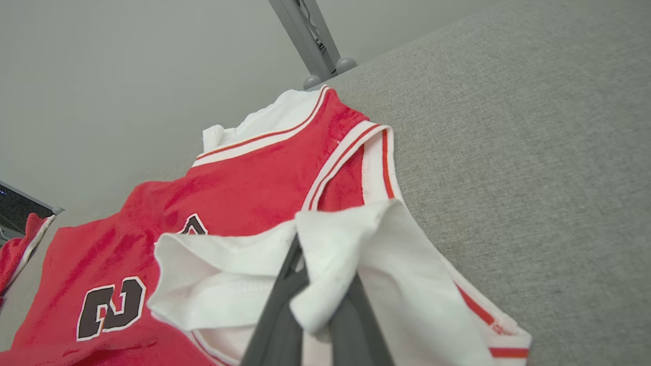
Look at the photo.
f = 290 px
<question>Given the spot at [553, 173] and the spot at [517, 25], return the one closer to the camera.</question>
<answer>In the depth comparison of the spot at [553, 173] and the spot at [517, 25], the closer one is the spot at [553, 173].</answer>
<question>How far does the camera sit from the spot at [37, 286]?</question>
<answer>The camera sees the spot at [37, 286] at a depth of 31.9 centimetres.</answer>
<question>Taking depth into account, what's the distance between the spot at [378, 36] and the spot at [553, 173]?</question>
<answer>Straight-line distance, the spot at [378, 36] to the spot at [553, 173]: 48.3 centimetres.</answer>
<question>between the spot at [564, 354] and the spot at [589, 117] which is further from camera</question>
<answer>As for the spot at [564, 354] and the spot at [589, 117], the farther away is the spot at [589, 117].</answer>
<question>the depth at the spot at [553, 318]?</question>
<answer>The distance between the lens and the spot at [553, 318] is 10.9 centimetres.</answer>
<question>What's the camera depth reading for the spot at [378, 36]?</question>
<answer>The estimated depth of the spot at [378, 36] from the camera is 55.2 centimetres.</answer>
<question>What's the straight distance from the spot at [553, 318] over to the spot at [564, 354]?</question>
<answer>The actual distance between the spot at [553, 318] and the spot at [564, 354] is close to 1.3 centimetres.</answer>
